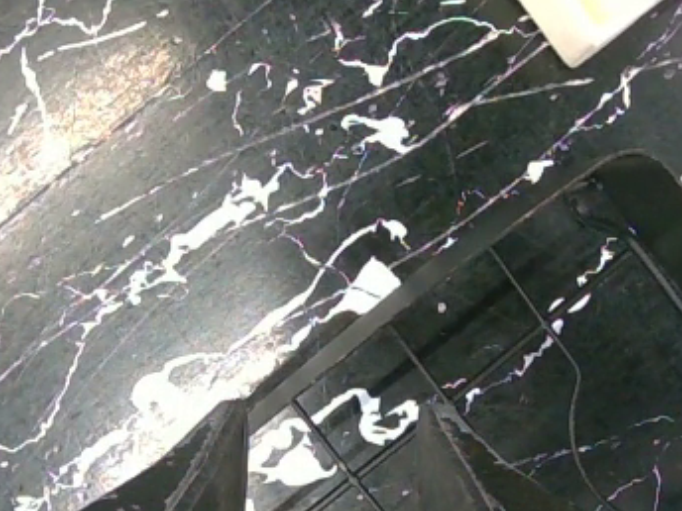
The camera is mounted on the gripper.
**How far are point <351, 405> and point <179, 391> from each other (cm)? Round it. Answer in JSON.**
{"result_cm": 6}

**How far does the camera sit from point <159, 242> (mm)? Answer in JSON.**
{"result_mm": 247}

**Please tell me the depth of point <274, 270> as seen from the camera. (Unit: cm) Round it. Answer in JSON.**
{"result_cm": 25}

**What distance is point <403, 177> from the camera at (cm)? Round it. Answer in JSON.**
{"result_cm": 24}

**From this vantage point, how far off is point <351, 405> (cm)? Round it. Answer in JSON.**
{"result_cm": 25}

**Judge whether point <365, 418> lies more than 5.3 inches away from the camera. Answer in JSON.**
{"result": true}

